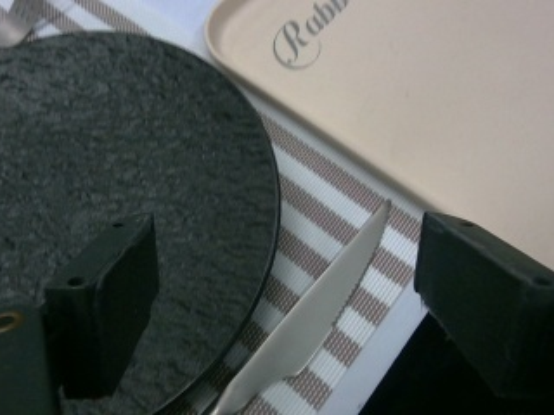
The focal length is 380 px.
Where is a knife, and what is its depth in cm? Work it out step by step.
Location: (279, 358)
Endpoints: (295, 304), (330, 333)
Size in pixels = sqrt((330 - 295)^2 + (333 - 304)^2) = 45 px
Real size: about 2.0 cm
Distance = focal length * real size / size in pixels = 380 * 2.0 / 45 = 16.9 cm
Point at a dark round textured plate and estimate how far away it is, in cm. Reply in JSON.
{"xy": [89, 130], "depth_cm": 20.8}
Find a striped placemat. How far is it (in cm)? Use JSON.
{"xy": [331, 197], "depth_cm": 19.7}
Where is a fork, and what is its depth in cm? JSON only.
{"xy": [12, 30], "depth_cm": 24.7}
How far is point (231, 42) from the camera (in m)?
0.233
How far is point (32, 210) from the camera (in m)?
0.195
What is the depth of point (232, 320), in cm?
15.6
